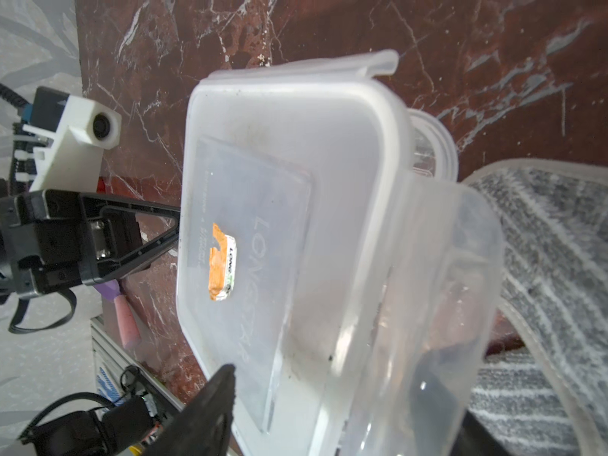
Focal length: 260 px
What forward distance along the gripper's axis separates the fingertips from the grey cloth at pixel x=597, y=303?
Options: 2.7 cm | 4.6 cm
2.7 cm
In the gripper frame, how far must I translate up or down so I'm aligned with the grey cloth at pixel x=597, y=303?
Up by 1.0 cm.
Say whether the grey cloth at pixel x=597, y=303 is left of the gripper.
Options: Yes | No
No
